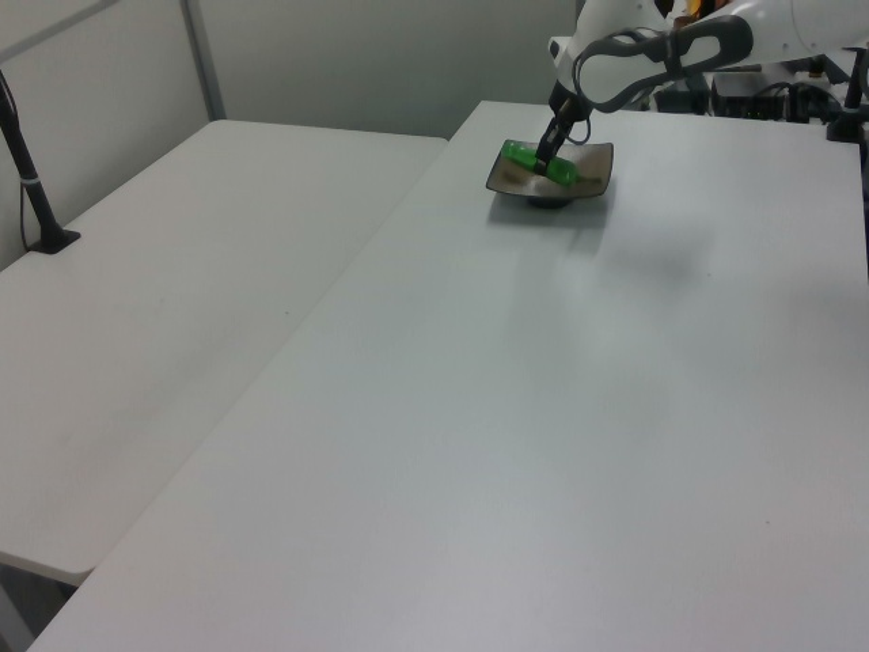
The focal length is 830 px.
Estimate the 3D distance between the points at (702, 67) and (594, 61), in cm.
15.6
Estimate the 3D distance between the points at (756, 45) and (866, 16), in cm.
12.7
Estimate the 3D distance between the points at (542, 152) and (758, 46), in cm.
44.2
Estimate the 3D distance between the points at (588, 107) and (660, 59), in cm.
25.4
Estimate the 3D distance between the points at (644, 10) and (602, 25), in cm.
6.3
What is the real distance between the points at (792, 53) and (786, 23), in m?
0.043
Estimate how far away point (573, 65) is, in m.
1.297
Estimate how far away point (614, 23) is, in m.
1.224
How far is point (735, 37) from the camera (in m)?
1.042
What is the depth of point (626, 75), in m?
1.146
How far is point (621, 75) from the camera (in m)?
1.150
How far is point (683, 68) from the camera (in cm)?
109.6
